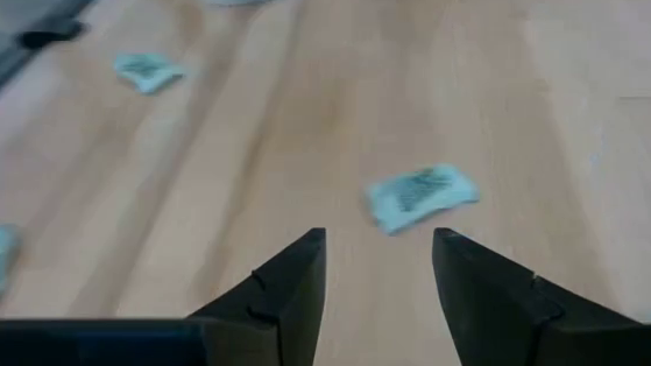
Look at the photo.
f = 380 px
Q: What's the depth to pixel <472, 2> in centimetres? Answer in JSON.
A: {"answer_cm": 33.2}
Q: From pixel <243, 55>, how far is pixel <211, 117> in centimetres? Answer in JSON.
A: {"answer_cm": 7.6}
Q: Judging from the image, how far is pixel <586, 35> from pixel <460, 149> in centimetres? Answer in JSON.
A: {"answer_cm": 16.8}
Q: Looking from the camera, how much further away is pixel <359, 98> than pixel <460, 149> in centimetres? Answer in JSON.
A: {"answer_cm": 3.9}
